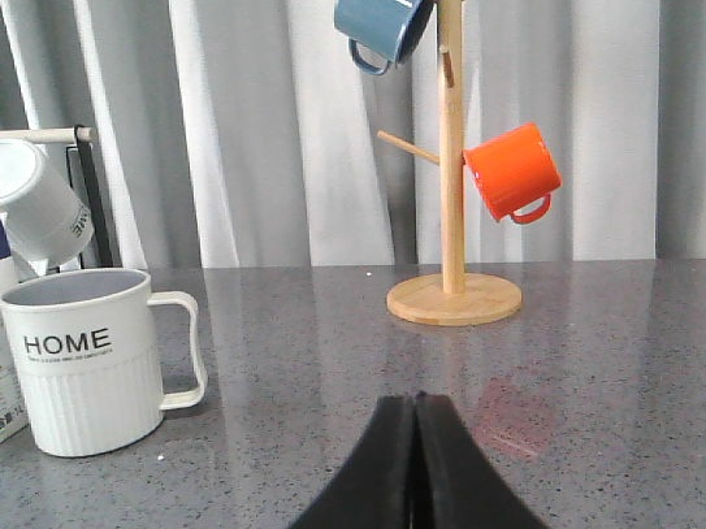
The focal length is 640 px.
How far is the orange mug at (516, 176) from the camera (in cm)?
55.2
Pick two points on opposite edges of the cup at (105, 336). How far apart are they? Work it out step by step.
Real span ≈ 11.9 cm
Edge pixels: (89, 269), (132, 442)
Span in the image = sqrt((132 - 89)^2 + (442 - 269)^2) = 178 px
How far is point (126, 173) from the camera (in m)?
0.762
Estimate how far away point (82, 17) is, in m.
0.708
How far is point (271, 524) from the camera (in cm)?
31.8
